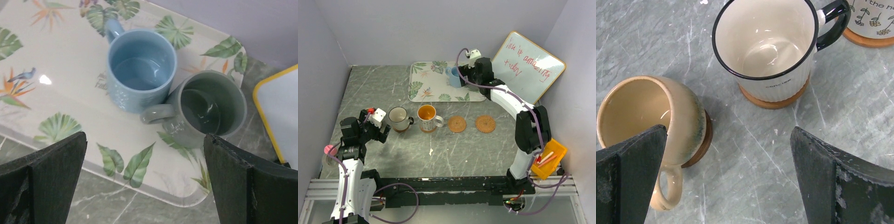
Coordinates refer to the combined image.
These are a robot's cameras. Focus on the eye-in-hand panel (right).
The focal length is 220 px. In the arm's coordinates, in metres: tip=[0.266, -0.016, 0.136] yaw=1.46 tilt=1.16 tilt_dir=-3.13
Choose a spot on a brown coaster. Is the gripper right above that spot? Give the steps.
Brown coaster: pixel (772, 101)
Spot straight below the gripper: (758, 143)
Offset right in the picture ≈ 0.021 m
Offset up in the picture ≈ 0.046 m
Picture right, in the arm's axes = (cos(yaw), sin(yaw)) = (cos(1.46), sin(1.46)) = (0.111, 0.994)
Picture up, in the arm's axes = (-sin(yaw), cos(yaw)) = (-0.994, 0.111)
Move = offset right × picture right + offset up × picture up = 0.021 × (0.111, 0.994) + 0.046 × (-0.994, 0.111) = (-0.043, 0.026) m
Goal = tip + move = (0.266, -0.016) + (-0.043, 0.026) = (0.223, 0.010) m
Distance to move = √((-0.043)² + 0.026²) = 0.050 m
Lined up (within 0.02 m)? 0.050 ≥ 0.02, so no
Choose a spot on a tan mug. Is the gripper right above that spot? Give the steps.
Tan mug: pixel (650, 115)
Spot straight below the gripper: (758, 143)
Offset right in the picture ≈ -0.126 m
Offset up in the picture ≈ 0.032 m
Picture right, in the arm's axes = (cos(yaw), sin(yaw)) = (cos(1.46), sin(1.46)) = (0.111, 0.994)
Picture up, in the arm's axes = (-sin(yaw), cos(yaw)) = (-0.994, 0.111)
Move = offset right × picture right + offset up × picture up = -0.126 × (0.111, 0.994) + 0.032 × (-0.994, 0.111) = (-0.046, -0.122) m
Goal = tip + move = (0.266, -0.016) + (-0.046, -0.122) = (0.220, -0.138) m
Distance to move = √((-0.046)² + (-0.122)²) = 0.130 m
Lined up (within 0.02 m)? 0.130 ≥ 0.02, so no
